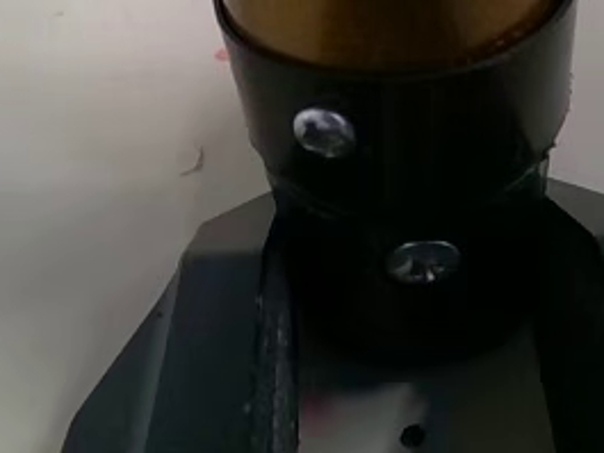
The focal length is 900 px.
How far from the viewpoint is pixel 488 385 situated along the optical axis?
9.5 centimetres

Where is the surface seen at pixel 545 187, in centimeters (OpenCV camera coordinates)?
(2.4, -0.4, 8.7)

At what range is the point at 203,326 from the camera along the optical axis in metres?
0.070

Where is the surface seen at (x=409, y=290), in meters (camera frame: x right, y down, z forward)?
(0.010, 0.006, 0.084)

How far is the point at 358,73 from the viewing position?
0.068 m

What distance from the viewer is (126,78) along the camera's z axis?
12.1 cm

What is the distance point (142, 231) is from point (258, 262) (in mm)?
33

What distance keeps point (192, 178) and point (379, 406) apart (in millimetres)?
36

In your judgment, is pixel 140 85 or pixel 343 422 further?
pixel 140 85

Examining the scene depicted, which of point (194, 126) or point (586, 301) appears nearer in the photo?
point (586, 301)

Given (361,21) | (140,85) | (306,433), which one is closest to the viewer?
(361,21)

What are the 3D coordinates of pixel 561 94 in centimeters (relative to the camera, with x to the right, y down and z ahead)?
(2.3, -1.1, 7.7)

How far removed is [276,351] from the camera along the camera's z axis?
0.241 feet

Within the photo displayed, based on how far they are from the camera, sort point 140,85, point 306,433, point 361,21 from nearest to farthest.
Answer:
1. point 361,21
2. point 306,433
3. point 140,85

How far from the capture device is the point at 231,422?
0.208ft

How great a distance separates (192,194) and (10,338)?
26 millimetres

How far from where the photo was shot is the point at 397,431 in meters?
0.094

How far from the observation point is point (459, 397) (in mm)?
95

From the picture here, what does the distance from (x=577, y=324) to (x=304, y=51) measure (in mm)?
33

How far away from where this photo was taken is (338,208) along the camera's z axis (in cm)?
7.7

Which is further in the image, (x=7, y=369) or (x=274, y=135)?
(x=7, y=369)
